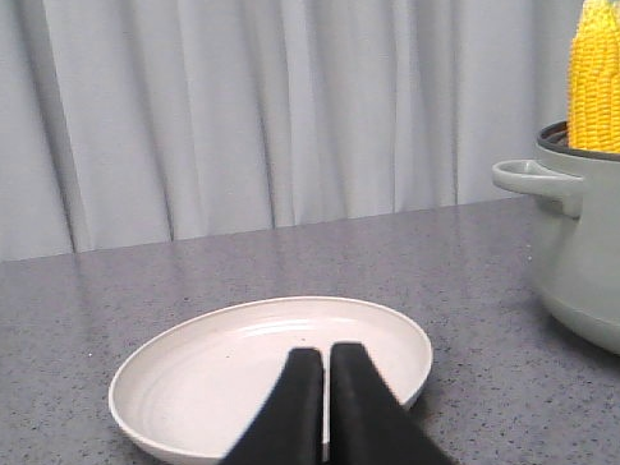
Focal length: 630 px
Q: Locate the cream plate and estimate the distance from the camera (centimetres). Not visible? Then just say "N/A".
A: (191, 377), 42.2 cm
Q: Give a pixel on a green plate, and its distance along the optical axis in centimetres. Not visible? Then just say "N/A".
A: N/A
